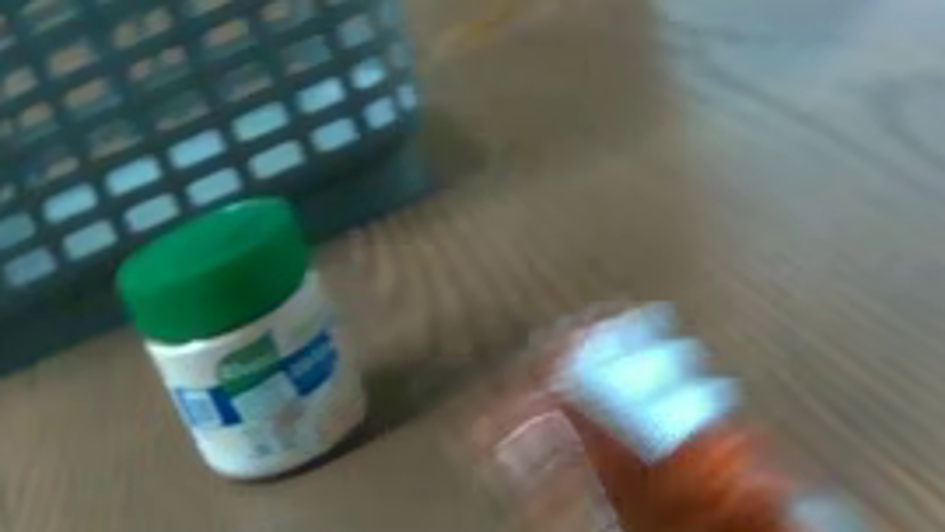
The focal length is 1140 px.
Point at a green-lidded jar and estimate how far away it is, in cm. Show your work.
Position in the image: (225, 299)
Endpoints: (164, 383), (327, 301)
Apparent size = sqrt((327 - 164)^2 + (383 - 301)^2) = 182 px
Actual size ≈ 6.2 cm
Distance from the camera = focal length * actual size / apparent size = 1140 * 6.2 / 182 = 38.8 cm
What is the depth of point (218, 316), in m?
0.38
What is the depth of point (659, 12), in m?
0.78
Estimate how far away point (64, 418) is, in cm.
53.8
